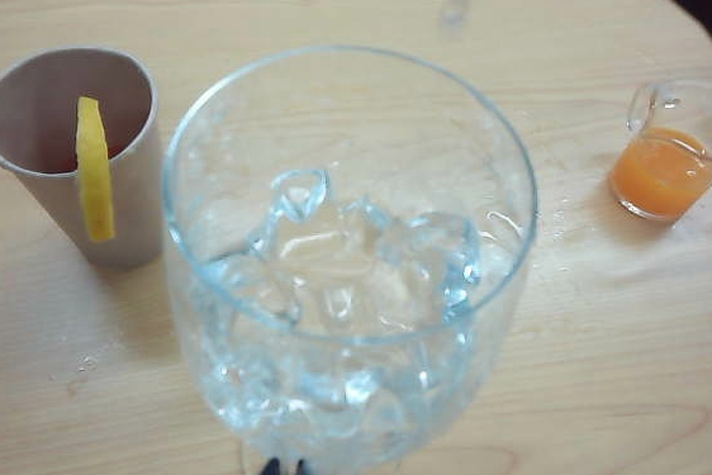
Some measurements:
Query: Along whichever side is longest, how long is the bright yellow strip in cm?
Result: 5.4 cm
